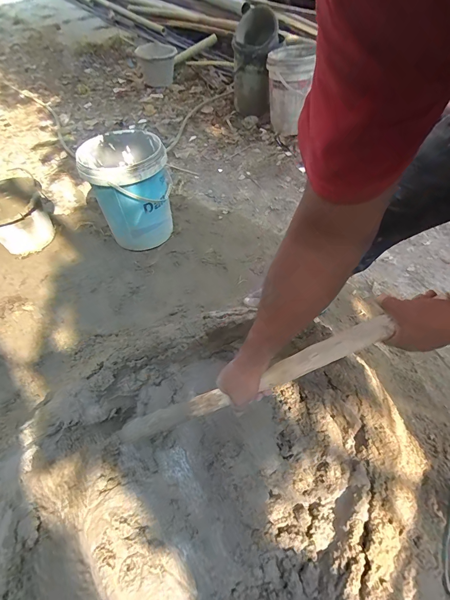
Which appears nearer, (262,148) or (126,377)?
(126,377)

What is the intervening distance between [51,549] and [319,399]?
2.146 ft

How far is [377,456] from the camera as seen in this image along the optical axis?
2.260 feet

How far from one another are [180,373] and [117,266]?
27.65 inches

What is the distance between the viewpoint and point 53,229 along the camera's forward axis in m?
1.46

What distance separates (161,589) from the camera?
24.64 inches

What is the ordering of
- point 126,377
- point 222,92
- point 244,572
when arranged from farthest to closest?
point 222,92 → point 126,377 → point 244,572

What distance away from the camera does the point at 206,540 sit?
0.66m

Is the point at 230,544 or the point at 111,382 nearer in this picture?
the point at 230,544

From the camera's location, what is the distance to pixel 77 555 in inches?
25.94

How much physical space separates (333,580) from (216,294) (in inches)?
33.86

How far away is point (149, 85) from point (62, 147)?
834mm

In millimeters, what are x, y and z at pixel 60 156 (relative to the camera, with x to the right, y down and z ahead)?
(-1102, -964, 2106)

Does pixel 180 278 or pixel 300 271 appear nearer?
pixel 300 271

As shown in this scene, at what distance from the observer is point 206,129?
1977mm

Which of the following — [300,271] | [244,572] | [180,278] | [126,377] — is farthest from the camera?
[180,278]

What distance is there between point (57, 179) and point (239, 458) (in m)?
1.95

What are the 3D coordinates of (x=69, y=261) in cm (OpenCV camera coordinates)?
(-70.9, -17.6, 142.6)

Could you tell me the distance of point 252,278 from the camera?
124.3cm

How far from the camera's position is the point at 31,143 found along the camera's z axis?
7.527 feet

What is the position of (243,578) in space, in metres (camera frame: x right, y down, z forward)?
(0.036, 0.549, 0.619)

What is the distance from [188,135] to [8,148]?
1.34 m

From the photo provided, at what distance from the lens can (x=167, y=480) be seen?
729 millimetres
